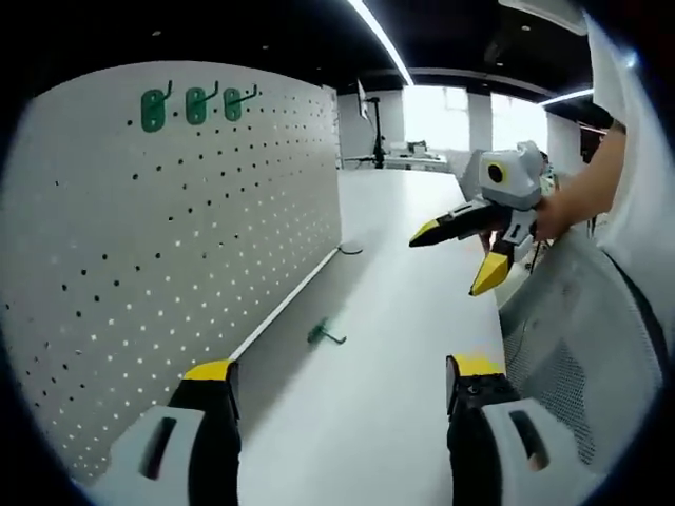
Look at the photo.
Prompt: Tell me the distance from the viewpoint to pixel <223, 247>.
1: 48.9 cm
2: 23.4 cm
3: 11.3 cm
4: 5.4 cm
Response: 2

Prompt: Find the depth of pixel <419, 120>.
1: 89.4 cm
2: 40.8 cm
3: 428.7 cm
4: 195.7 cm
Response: 3

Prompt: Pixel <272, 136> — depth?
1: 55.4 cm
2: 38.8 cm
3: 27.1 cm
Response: 3

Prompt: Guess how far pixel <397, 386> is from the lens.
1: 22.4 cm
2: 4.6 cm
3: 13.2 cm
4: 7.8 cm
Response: 1

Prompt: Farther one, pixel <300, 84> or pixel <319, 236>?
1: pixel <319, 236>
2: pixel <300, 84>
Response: 1

